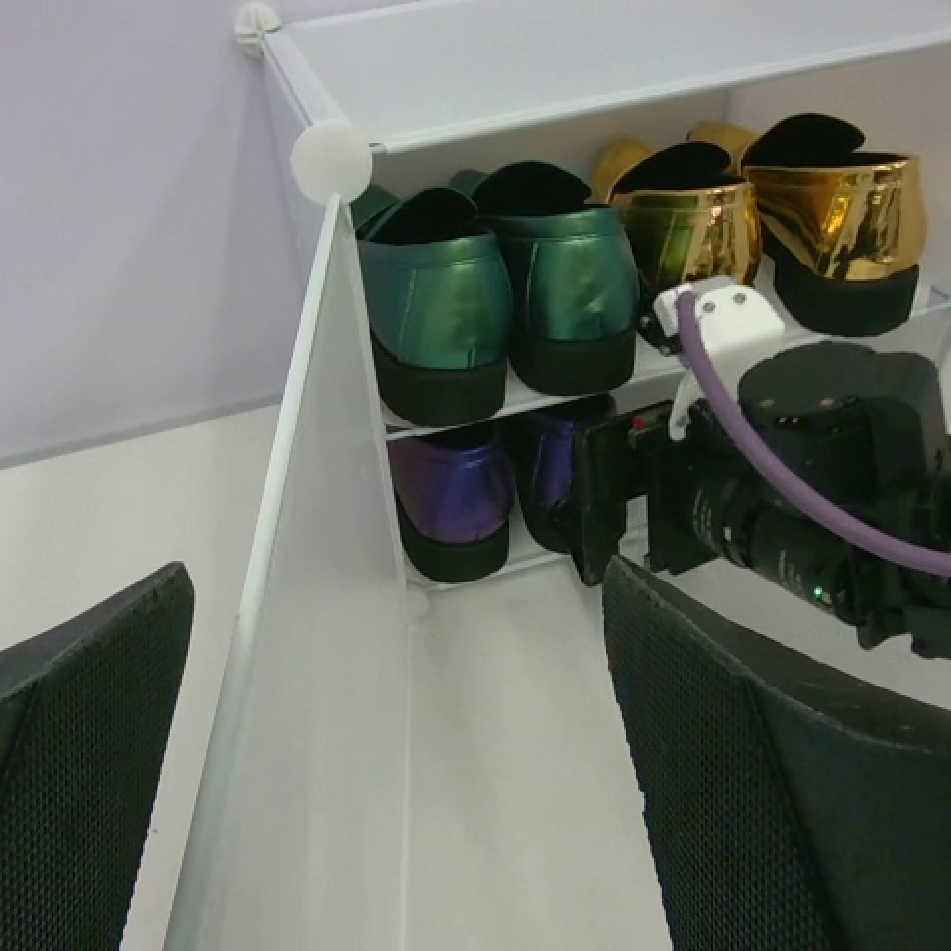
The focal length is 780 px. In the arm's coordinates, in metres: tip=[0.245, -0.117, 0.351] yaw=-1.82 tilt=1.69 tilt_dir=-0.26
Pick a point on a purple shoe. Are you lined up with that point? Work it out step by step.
Purple shoe: at (452, 476)
Going straight down, the gripper lands: below the image
Gap right in the image ≈ 0.018 m
Gap up in the image ≈ 0.271 m
Image right, in the arm's axes = (cos(yaw), sin(yaw)) = (cos(-1.82), sin(-1.82)) = (-0.247, -0.969)
Image up, in the arm's axes = (-sin(yaw), cos(yaw)) = (0.969, -0.247)
Move = gap right × image right + gap up × image up = 0.018 × (-0.247, -0.969) + 0.271 × (0.969, -0.247) = (0.258, -0.084) m
New position = tip + move = (0.245, -0.117) + (0.258, -0.084) = (0.503, -0.201) m
Distance to move = √(0.258² + (-0.084)²) = 0.271 m
Lined up (within 0.02 m)? 0.271 ≥ 0.02, so no
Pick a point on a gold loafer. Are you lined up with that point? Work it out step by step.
Gold loafer: at (839, 207)
Going straight down, the gripper lands: below the image
Gap right in the image ≈ 0.256 m
Gap up in the image ≈ 0.346 m
Image right, in the arm's axes = (cos(yaw), sin(yaw)) = (cos(-1.82), sin(-1.82)) = (-0.247, -0.969)
Image up, in the arm's axes = (-sin(yaw), cos(yaw)) = (0.969, -0.247)
Move = gap right × image right + gap up × image up = 0.256 × (-0.247, -0.969) + 0.346 × (0.969, -0.247) = (0.272, -0.334) m
New position = tip + move = (0.245, -0.117) + (0.272, -0.334) = (0.517, -0.451) m
Distance to move = √(0.272² + (-0.334)²) = 0.431 m
Lined up (within 0.02 m)? 0.431 ≥ 0.02, so no
